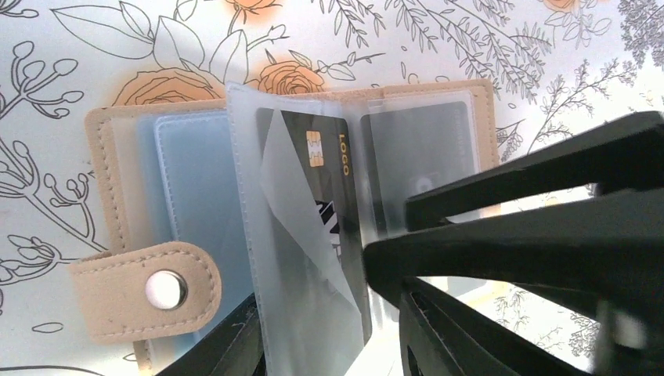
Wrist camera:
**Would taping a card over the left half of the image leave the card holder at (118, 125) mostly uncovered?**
No

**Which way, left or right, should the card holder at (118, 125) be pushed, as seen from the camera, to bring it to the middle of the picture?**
Right

